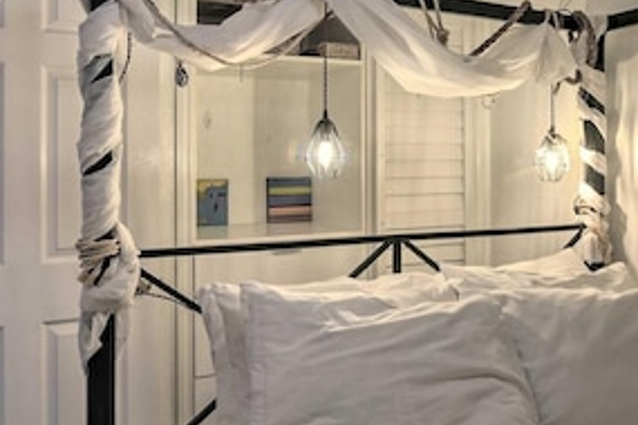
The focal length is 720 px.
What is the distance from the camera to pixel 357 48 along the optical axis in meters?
3.04

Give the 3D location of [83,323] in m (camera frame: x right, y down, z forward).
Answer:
(-0.55, 0.26, 1.81)

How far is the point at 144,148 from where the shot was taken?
2.59m

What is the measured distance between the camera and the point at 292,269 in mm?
2978

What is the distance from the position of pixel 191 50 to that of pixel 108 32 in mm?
218

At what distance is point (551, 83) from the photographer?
2.51 m

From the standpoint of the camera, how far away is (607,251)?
245cm

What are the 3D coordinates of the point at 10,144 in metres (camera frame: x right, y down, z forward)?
(-0.96, -0.22, 2.36)

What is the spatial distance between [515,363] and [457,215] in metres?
1.57

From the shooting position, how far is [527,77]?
7.60ft

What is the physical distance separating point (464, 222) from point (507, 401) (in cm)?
170

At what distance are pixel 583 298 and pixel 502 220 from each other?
1383mm

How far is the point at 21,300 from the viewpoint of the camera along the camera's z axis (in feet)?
7.88

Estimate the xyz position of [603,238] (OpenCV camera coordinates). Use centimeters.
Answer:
(99, 9, 244)

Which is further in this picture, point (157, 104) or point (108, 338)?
point (157, 104)

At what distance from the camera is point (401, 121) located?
3129mm

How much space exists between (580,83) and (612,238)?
573mm

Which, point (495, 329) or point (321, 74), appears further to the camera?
point (321, 74)

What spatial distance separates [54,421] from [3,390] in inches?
7.5

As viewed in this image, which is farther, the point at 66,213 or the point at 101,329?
the point at 66,213

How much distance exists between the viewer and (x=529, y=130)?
9.82 feet

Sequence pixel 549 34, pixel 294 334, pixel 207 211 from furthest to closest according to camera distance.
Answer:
pixel 207 211, pixel 549 34, pixel 294 334

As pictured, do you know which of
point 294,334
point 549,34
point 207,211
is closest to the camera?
point 294,334
